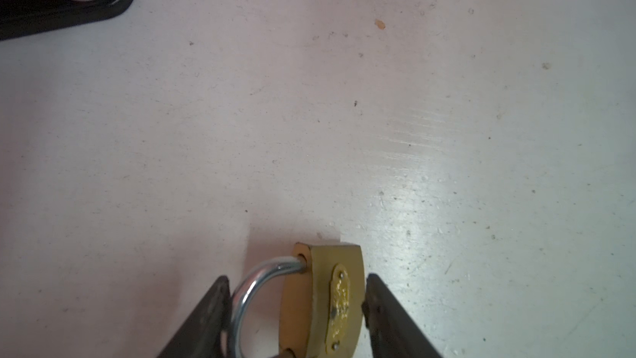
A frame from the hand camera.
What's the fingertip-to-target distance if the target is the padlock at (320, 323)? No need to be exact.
19mm.
